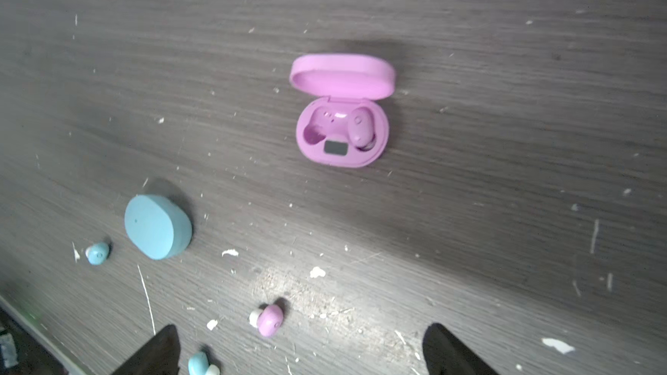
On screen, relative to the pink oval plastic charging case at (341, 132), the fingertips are lower.
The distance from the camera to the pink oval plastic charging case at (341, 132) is 16.3 cm.
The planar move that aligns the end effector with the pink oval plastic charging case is 2.1 cm right and 4.6 cm up.
